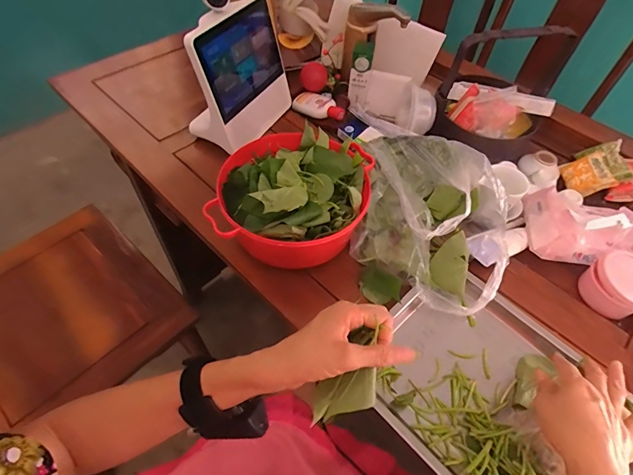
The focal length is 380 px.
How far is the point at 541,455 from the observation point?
0.405m

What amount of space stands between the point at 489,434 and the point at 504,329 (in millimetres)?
147

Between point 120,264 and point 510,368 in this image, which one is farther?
point 120,264

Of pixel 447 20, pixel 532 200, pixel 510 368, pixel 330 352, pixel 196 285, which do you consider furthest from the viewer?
pixel 447 20

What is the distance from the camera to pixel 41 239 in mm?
865

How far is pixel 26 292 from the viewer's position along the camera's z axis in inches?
32.05

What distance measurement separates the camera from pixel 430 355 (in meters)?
0.495

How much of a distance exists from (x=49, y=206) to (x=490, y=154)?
1.518m

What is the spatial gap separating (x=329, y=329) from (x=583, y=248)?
492mm

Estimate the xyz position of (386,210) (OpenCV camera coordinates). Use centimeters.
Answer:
(11.3, -4.3, 61.3)

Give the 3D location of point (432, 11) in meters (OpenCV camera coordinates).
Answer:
(0.444, -0.867, 1.456)

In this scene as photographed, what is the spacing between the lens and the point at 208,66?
605 millimetres

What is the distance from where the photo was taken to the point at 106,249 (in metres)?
0.874

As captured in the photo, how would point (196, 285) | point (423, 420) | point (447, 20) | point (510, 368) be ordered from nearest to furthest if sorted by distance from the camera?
1. point (423, 420)
2. point (510, 368)
3. point (196, 285)
4. point (447, 20)

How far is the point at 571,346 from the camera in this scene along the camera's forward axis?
512 mm

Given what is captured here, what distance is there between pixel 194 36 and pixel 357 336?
488mm

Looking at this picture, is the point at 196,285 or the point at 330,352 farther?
the point at 196,285

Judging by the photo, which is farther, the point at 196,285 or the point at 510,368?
the point at 196,285

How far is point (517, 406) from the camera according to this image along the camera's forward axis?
0.459 meters

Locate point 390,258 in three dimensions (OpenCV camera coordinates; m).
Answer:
(0.104, 0.029, 0.532)

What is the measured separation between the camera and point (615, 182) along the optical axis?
0.687 metres

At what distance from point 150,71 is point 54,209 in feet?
2.810

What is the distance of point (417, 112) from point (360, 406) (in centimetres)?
58.5
